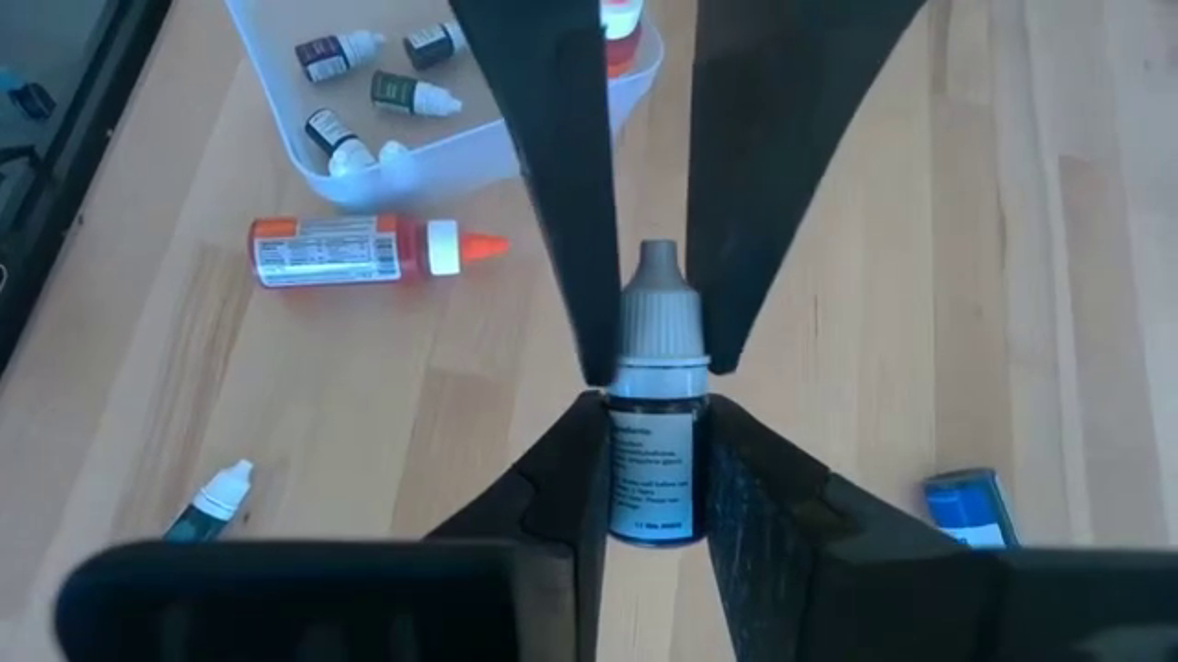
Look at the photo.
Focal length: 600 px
Input: To pick up the dark food coloring bottle seen at 656,392, how wide is it across, in mm? Roughly is fine. Just the number.
Output: 15
Input: Depth estimate for the dark food coloring bottle seen at 656,392, please. Report lengths in mm. Roughly is fine. Just the number.
Output: 93
Input: What is the real-world size of the dark food coloring bottle seen at 656,392 at its longest, in mm? Roughly is fine. Just the number.
Output: 49
